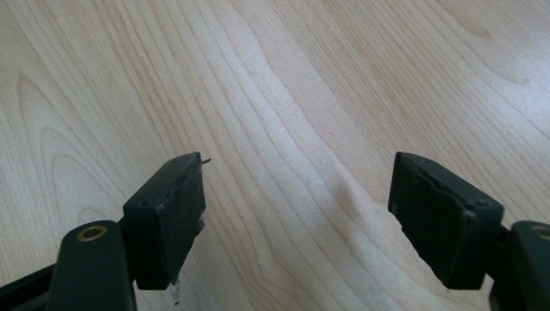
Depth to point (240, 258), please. 12.6cm
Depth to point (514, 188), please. 13.9cm
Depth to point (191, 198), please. 8.4cm
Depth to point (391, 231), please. 13.2cm
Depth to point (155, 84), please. 14.1cm
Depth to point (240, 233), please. 12.8cm
